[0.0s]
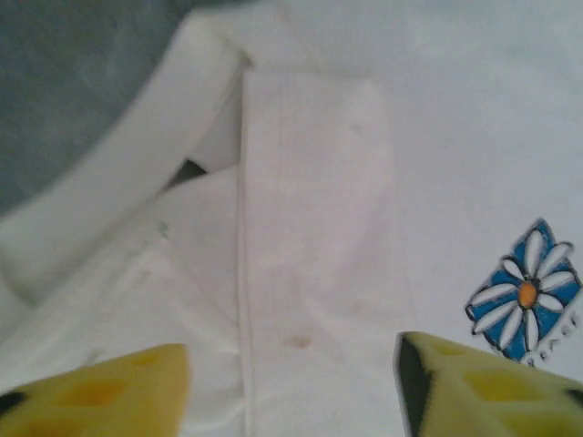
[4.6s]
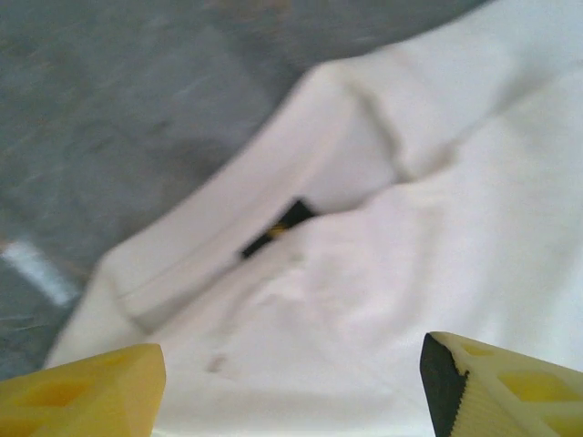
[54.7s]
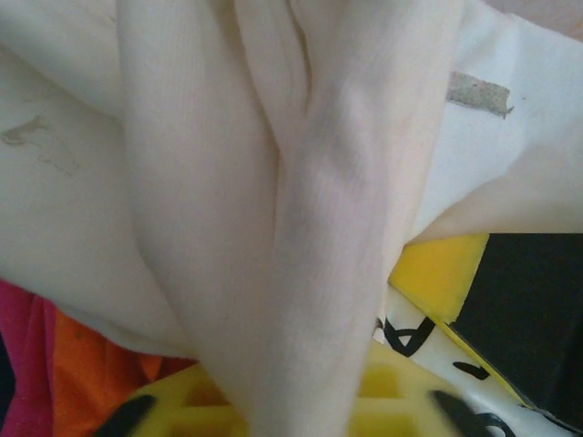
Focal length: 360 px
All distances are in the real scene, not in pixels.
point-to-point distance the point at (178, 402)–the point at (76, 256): 51 mm
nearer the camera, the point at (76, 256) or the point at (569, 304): the point at (76, 256)
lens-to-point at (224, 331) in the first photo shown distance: 181 mm
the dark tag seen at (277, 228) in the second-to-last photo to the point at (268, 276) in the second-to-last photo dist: 24 mm
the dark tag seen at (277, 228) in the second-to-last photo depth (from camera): 168 mm
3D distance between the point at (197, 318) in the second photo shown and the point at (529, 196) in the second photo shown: 193 mm
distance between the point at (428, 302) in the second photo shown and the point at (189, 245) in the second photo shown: 130 mm
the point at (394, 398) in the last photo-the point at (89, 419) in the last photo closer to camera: the point at (394, 398) in the last photo
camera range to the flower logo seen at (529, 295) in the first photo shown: 230 mm
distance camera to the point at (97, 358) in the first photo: 167 mm
